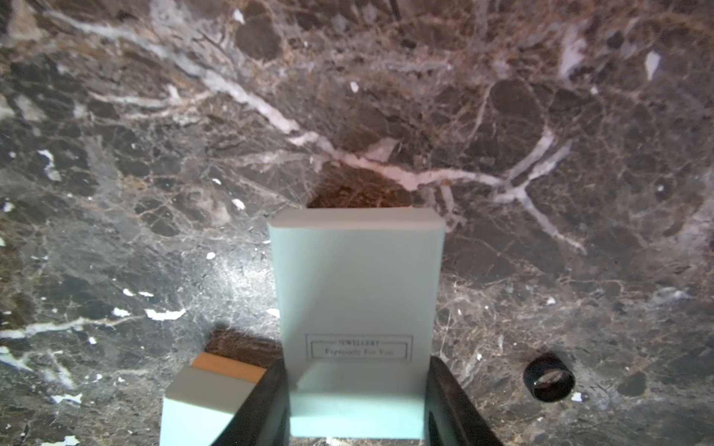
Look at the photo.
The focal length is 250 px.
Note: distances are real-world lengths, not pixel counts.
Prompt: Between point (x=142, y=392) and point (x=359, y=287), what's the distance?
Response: 164mm.

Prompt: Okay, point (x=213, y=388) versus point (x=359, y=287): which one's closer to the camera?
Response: Point (x=359, y=287).

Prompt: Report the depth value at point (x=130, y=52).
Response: 94mm.

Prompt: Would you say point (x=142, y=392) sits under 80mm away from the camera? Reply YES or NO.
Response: NO.

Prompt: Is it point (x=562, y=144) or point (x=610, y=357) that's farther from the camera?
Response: Point (x=610, y=357).

